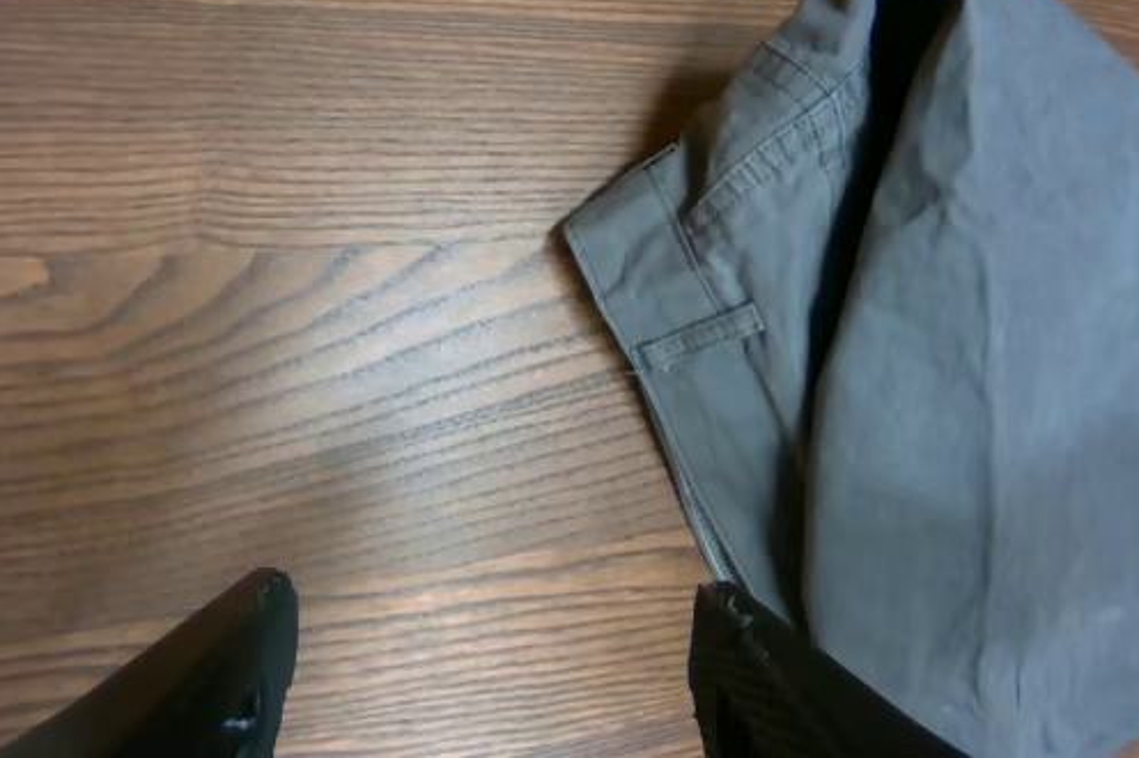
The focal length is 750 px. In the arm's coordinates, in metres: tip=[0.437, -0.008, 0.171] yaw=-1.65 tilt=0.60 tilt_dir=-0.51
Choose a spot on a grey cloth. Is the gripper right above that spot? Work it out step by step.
Grey cloth: at (905, 267)
Going straight down, the gripper lands at: (357, 482)
Offset right in the image ~ 0.162 m
Offset up in the image ~ 0.071 m
Image right, in the arm's axes = (cos(yaw), sin(yaw)) = (cos(-1.65), sin(-1.65)) = (-0.079, -0.997)
Image up, in the arm's axes = (-sin(yaw), cos(yaw)) = (0.997, -0.079)
Move = offset right * image right + offset up * image up = 0.162 * (-0.079, -0.997) + 0.071 * (0.997, -0.079) = (0.058, -0.167) m
New position = tip + move = (0.437, -0.008) + (0.058, -0.167) = (0.495, -0.175) m
Length of the move = sqrt(0.058**2 + (-0.167)**2) = 0.177 m
Lined up (within 0.02 m)? 0.177 >= 0.02, so no
